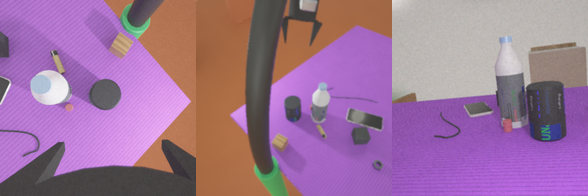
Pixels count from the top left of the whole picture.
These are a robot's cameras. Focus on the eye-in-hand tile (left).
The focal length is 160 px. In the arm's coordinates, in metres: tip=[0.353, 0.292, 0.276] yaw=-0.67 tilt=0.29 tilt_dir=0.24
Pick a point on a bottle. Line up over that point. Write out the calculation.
Bottle: at (46, 85)
Where the gripper would land: (91, 111)
Error right in the picture ≈ -0.079 m
Error up in the picture ≈ 0.059 m
Picture right, in the arm's axes = (cos(yaw), sin(yaw)) = (cos(-0.67), sin(-0.67)) = (0.784, -0.621)
Picture up, in the arm's axes = (-sin(yaw), cos(yaw)) = (0.621, 0.784)
Move = error right * picture right + error up * picture up = -0.079 * (0.784, -0.621) + 0.059 * (0.621, 0.784) = (-0.025, 0.095) m
Target = tip + move = (0.353, 0.292) + (-0.025, 0.095) = (0.328, 0.387) m
Length of the move = sqrt((-0.025)^2 + 0.095^2) = 0.098 m
Already lined up (within 0.02 m)? 0.098 >= 0.02, so no
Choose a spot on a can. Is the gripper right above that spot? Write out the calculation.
Can: at (105, 94)
Where the gripper would land: (91, 111)
Error right in the picture ≈ 0.028 m
Error up in the picture ≈ 0.047 m
Picture right, in the arm's axes = (cos(yaw), sin(yaw)) = (cos(-0.67), sin(-0.67)) = (0.784, -0.621)
Picture up, in the arm's axes = (-sin(yaw), cos(yaw)) = (0.621, 0.784)
Move = error right * picture right + error up * picture up = 0.028 * (0.784, -0.621) + 0.047 * (0.621, 0.784) = (0.051, 0.019) m
Target = tip + move = (0.353, 0.292) + (0.051, 0.019) = (0.404, 0.311) m
Length of the move = sqrt(0.051^2 + 0.019^2) = 0.054 m
Lined up (within 0.02 m)? 0.054 >= 0.02, so no
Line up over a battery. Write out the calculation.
Battery: at (57, 62)
Where the gripper would land: (91, 111)
Error right in the picture ≈ -0.090 m
Error up in the picture ≈ 0.141 m
Picture right, in the arm's axes = (cos(yaw), sin(yaw)) = (cos(-0.67), sin(-0.67)) = (0.784, -0.621)
Picture up, in the arm's axes = (-sin(yaw), cos(yaw)) = (0.621, 0.784)
Move = error right * picture right + error up * picture up = -0.090 * (0.784, -0.621) + 0.141 * (0.621, 0.784) = (0.017, 0.166) m
Target = tip + move = (0.353, 0.292) + (0.017, 0.166) = (0.370, 0.458) m
Length of the move = sqrt(0.017^2 + 0.166^2) = 0.167 m
Already lined up (within 0.02 m)? 0.167 >= 0.02, so no
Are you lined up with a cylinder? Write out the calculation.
Cylinder: at (69, 107)
Where the gripper would land: (91, 111)
Error right in the picture ≈ -0.061 m
Error up in the picture ≈ 0.017 m
Picture right, in the arm's axes = (cos(yaw), sin(yaw)) = (cos(-0.67), sin(-0.67)) = (0.784, -0.621)
Picture up, in the arm's axes = (-sin(yaw), cos(yaw)) = (0.621, 0.784)
Move = error right * picture right + error up * picture up = -0.061 * (0.784, -0.621) + 0.017 * (0.621, 0.784) = (-0.037, 0.051) m
Target = tip + move = (0.353, 0.292) + (-0.037, 0.051) = (0.316, 0.343) m
Length of the move = sqrt((-0.037)^2 + 0.051^2) = 0.063 m
Lined up (within 0.02 m)? 0.063 >= 0.02, so no
